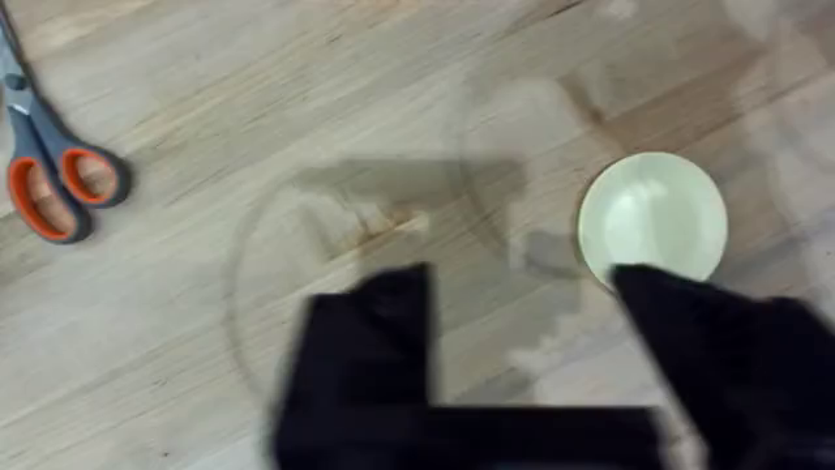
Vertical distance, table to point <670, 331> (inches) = 9.6
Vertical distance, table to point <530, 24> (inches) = 0.0
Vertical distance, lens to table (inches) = 14.3
